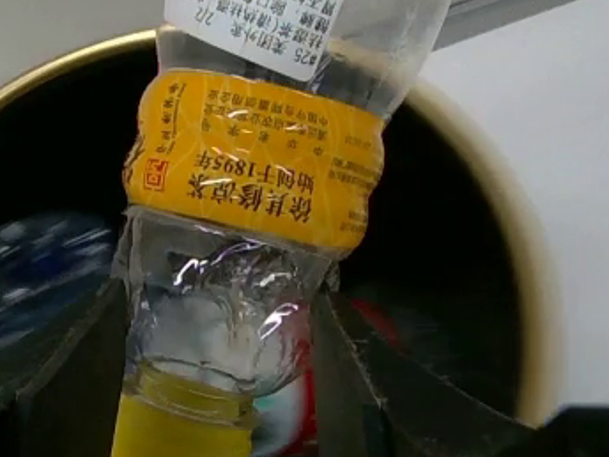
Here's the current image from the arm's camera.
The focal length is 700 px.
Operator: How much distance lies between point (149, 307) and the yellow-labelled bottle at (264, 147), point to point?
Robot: 42 mm
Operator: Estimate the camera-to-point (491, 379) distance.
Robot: 221 mm
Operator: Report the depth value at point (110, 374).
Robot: 128 mm
